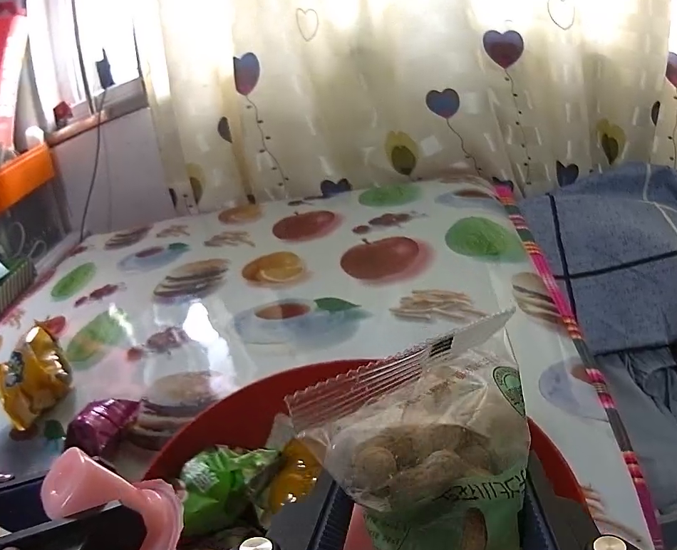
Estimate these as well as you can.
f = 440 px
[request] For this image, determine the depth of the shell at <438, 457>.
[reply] 89 mm
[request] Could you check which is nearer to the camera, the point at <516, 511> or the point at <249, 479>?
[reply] The point at <516, 511>
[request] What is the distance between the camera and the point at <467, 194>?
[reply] 552 mm
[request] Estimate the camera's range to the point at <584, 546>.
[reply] 62 mm
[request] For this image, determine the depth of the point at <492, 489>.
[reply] 86 mm
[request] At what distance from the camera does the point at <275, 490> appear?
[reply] 204 mm
